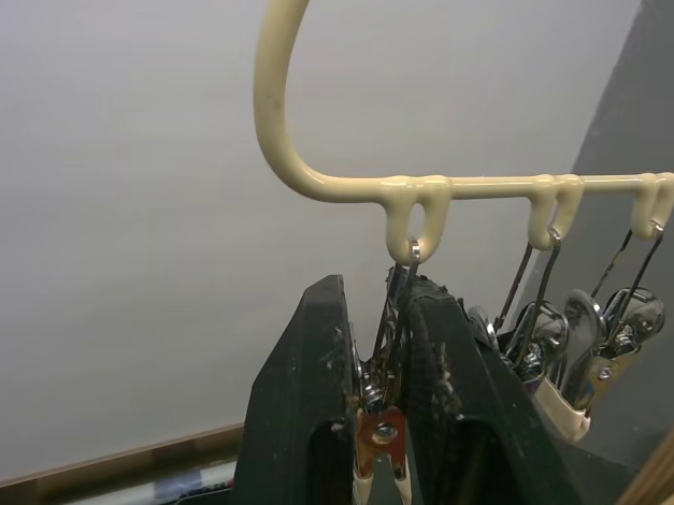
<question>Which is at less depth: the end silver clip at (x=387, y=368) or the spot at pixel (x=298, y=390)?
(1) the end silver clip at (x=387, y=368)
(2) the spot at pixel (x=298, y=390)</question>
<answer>(2) the spot at pixel (x=298, y=390)</answer>
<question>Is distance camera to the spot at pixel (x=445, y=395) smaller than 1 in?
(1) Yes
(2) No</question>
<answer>(2) No</answer>
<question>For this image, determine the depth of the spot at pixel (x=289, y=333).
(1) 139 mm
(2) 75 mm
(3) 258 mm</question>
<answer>(2) 75 mm</answer>
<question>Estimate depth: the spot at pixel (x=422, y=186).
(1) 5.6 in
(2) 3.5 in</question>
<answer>(2) 3.5 in</answer>
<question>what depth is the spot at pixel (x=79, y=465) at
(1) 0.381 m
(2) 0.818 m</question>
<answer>(2) 0.818 m</answer>
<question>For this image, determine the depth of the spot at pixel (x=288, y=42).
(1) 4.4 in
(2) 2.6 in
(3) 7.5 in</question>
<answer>(2) 2.6 in</answer>
